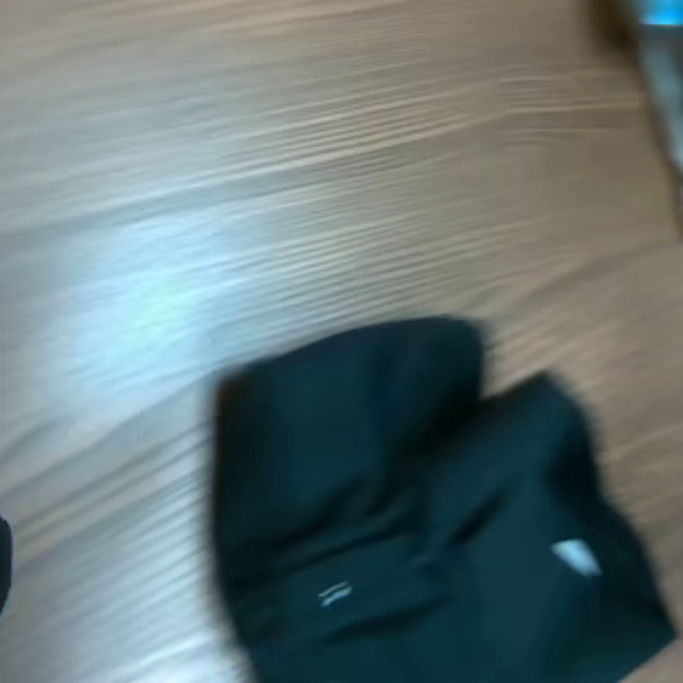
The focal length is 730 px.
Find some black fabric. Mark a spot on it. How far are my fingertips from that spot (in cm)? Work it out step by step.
Where the fingertips would meet: pixel (348, 540), depth ≈ 9.5 cm
Black fabric: pixel (406, 490), depth ≈ 34.6 cm
Ahead = object depth - fingertip depth = 34.6 - 9.5 = 25.1 cm
Right of the fingertips ≈ 2.5 cm
Down from the fingertips ≈ 6.5 cm
Straight-line distance = sqrt(ahead^2 + right^2 + down^2) = sqrt(25.1^2 + 2.5^2 + 6.5^2) = 26.0 cm
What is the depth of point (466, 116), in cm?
44.6
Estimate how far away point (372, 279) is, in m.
0.408
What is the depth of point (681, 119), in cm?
49.4
